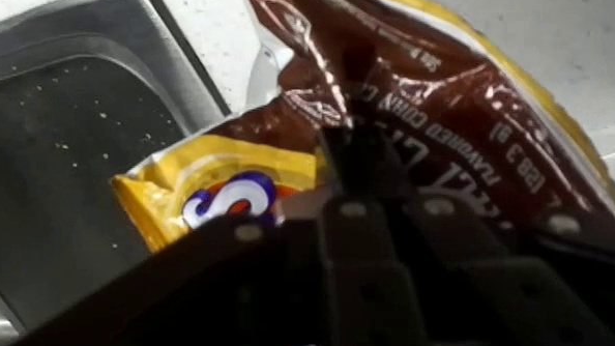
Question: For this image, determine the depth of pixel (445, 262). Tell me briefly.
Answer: The range from the camera to pixel (445, 262) is 0.12 m.

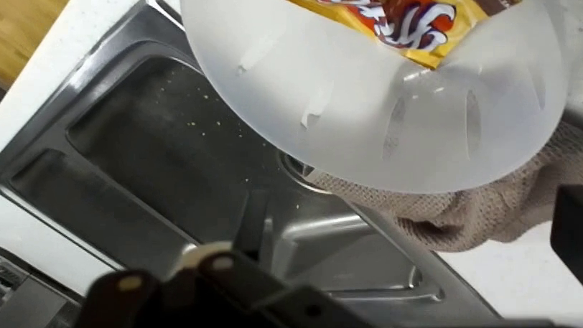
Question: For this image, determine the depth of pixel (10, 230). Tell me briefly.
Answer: The range from the camera to pixel (10, 230) is 1.21 m.

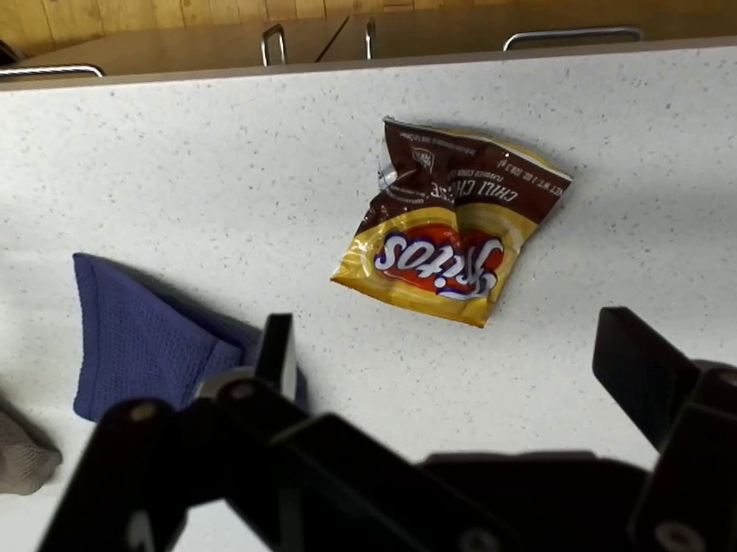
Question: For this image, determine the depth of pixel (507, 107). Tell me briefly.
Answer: The range from the camera to pixel (507, 107) is 0.34 m.

